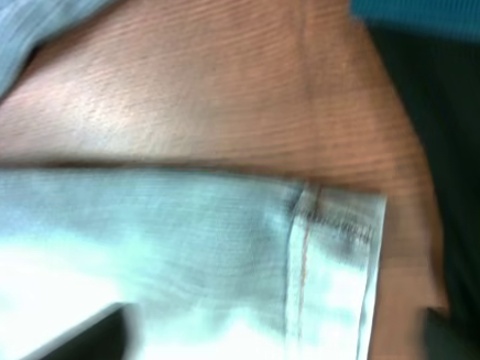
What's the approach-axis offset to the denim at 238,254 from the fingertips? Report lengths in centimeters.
6.9 cm in the pointing direction.
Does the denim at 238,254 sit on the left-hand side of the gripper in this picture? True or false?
True
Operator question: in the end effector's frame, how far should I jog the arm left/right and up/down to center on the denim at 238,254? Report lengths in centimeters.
It's 2.1 cm left and 2.6 cm down.
